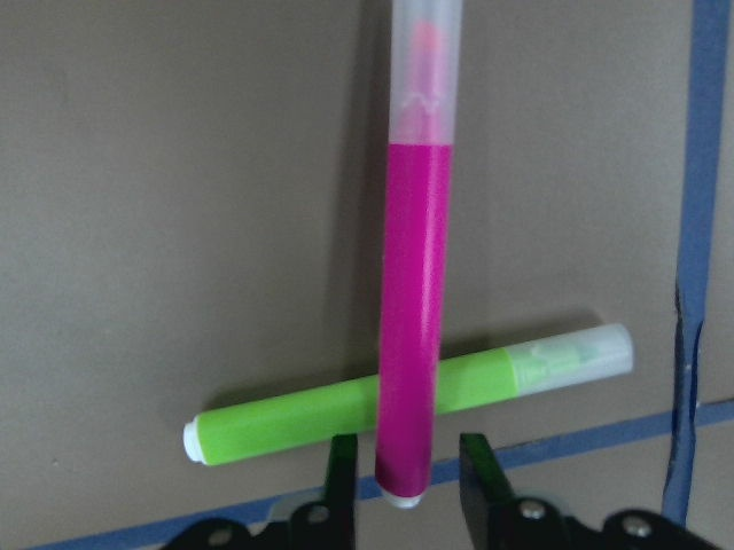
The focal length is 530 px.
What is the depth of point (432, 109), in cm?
12.1
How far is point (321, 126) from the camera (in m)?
0.135
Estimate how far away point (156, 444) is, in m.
0.168
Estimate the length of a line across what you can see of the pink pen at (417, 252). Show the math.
True size ≈ 1.5 cm
Edge pixels: (385, 251), (445, 254)
Size in pixels = sqrt((445 - 385)^2 + (254 - 251)^2) = 60 px
